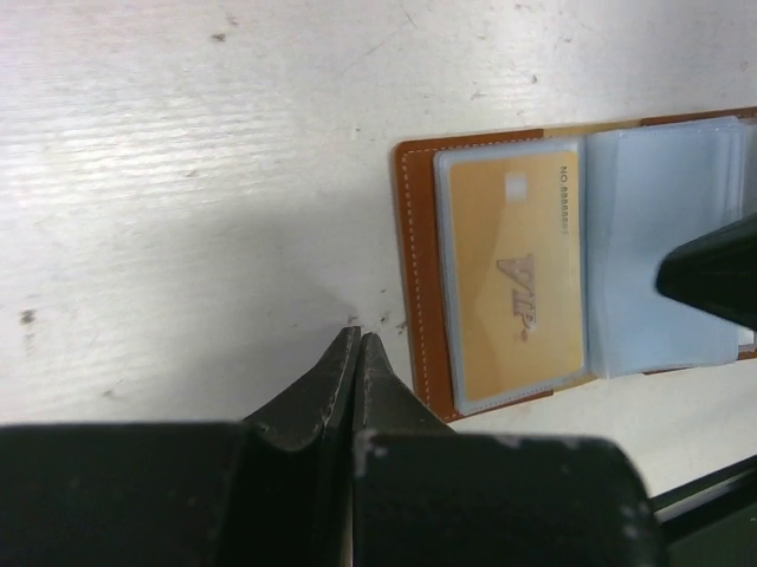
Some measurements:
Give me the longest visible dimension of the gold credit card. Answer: 0.094 m
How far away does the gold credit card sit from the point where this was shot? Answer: 0.164 m
